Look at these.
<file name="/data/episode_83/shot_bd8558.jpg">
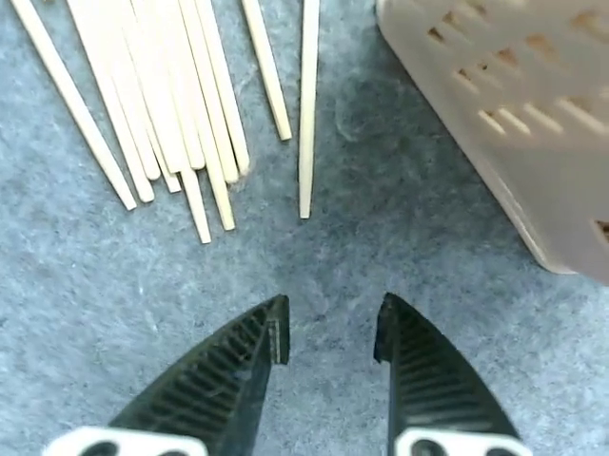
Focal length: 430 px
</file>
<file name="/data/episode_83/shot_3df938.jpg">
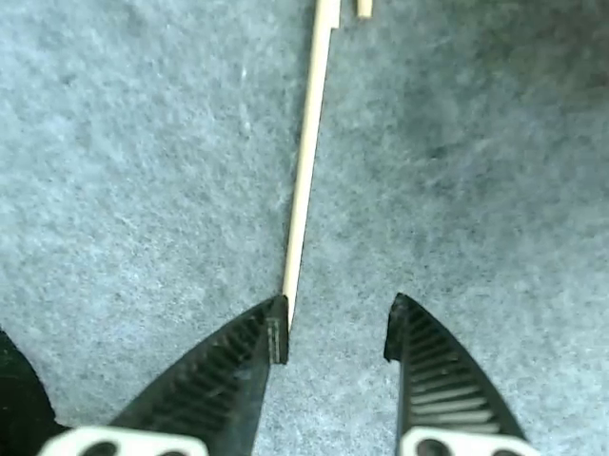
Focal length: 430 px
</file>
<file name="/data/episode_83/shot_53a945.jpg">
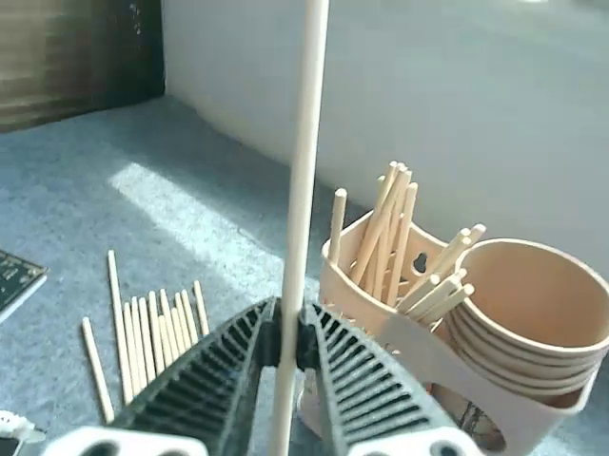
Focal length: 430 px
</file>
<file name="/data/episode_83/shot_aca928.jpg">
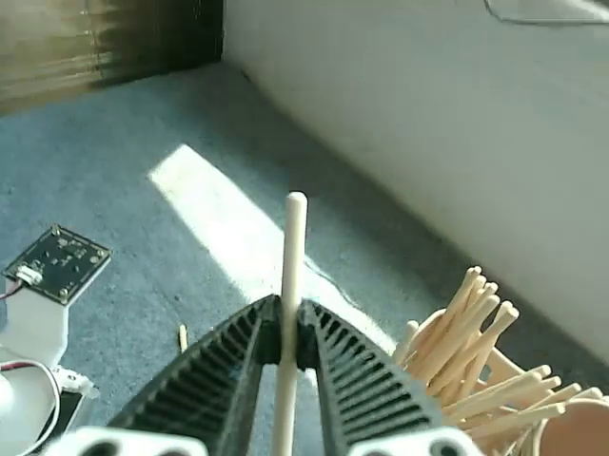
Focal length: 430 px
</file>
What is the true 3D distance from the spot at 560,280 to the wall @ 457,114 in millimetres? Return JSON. {"value_mm": 202}
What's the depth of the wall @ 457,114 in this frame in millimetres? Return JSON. {"value_mm": 448}
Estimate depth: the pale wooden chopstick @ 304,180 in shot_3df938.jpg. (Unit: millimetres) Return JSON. {"value_mm": 157}
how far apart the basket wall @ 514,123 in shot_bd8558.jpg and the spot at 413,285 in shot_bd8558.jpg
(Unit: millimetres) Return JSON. {"value_mm": 80}
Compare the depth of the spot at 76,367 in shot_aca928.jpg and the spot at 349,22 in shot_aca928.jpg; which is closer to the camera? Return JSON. {"value": "spot at 76,367 in shot_aca928.jpg"}
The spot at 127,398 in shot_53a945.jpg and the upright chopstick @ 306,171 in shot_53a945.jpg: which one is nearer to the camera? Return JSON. {"value": "upright chopstick @ 306,171 in shot_53a945.jpg"}
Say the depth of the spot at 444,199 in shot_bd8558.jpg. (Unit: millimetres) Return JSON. {"value_mm": 177}
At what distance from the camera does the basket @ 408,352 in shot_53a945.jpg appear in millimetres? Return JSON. {"value_mm": 222}
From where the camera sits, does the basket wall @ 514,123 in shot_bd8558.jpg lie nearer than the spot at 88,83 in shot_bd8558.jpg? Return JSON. {"value": true}
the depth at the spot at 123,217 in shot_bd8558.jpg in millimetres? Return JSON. {"value_mm": 172}
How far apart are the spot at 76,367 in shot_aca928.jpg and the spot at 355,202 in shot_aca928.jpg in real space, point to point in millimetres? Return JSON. {"value_mm": 345}
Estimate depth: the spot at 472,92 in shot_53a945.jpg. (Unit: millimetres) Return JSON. {"value_mm": 426}
